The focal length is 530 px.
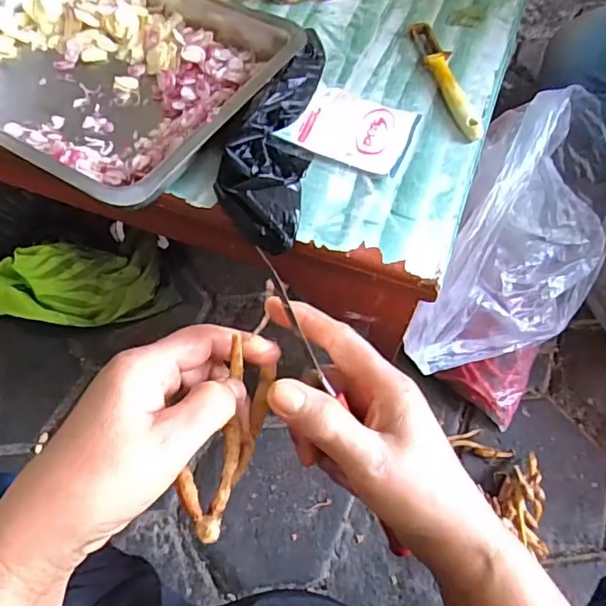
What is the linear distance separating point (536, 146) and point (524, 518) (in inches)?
16.94

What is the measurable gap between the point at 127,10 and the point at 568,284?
0.585 meters

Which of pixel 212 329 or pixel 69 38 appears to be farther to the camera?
pixel 69 38

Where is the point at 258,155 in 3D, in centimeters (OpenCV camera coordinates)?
(-3.9, -12.9, 46.8)

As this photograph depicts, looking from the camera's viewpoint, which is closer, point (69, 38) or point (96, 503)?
point (96, 503)

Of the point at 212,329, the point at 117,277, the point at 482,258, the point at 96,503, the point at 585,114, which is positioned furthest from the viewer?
the point at 117,277

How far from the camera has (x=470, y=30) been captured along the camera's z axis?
597 mm

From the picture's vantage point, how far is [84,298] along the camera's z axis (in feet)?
2.476

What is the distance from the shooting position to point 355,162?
1.605ft

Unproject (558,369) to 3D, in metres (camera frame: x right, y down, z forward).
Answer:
(0.367, 0.096, 0.769)

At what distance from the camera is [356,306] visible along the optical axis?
0.533 meters

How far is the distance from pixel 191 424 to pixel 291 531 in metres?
0.478

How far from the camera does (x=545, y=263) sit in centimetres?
67.3

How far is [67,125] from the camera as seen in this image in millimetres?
500

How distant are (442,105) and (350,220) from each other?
0.573 ft

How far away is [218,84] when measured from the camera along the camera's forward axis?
0.504 metres

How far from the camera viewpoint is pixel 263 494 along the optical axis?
0.678 meters

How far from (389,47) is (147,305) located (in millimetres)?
474

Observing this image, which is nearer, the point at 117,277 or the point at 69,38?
the point at 69,38

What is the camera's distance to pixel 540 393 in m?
0.755

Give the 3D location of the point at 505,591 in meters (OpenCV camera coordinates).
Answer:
(0.094, 0.134, 0.248)

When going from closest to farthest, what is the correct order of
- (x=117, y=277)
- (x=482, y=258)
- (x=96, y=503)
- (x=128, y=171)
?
(x=96, y=503), (x=128, y=171), (x=482, y=258), (x=117, y=277)

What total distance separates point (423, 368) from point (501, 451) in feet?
0.594
